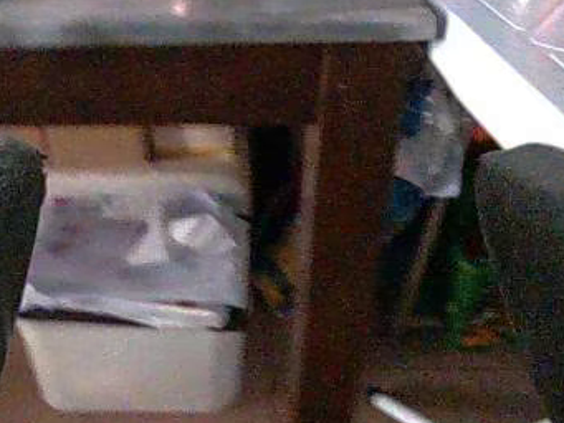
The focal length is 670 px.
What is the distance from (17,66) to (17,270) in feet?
1.243

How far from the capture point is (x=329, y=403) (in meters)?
0.696

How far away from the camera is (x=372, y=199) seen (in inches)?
21.13

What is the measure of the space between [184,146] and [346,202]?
569 mm

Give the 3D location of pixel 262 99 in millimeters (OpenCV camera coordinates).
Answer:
(-14, -79, 467)

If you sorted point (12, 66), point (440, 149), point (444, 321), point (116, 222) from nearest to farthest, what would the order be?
1. point (12, 66)
2. point (440, 149)
3. point (116, 222)
4. point (444, 321)

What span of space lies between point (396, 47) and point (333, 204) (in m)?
0.146

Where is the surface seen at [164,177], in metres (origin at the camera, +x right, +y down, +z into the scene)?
(-0.181, -0.053, 1.013)

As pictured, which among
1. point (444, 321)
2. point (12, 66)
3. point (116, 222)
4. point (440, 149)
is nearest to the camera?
point (12, 66)

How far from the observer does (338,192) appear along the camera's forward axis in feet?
1.740

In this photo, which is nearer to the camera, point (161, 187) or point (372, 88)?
point (372, 88)

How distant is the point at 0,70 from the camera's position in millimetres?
423

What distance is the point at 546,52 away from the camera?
37.9 centimetres

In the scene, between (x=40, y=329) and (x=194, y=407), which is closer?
(x=40, y=329)

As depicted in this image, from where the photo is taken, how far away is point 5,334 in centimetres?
8.4

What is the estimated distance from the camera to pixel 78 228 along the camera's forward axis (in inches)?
36.79

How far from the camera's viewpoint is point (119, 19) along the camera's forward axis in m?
0.414

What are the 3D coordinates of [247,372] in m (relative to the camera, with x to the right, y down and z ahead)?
(-0.057, 0.251, 1.080)

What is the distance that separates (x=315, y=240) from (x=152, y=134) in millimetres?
552

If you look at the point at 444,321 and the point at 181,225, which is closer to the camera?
the point at 181,225

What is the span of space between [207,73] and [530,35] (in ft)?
0.655

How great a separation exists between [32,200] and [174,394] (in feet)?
3.072

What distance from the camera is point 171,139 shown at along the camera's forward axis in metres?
1.050
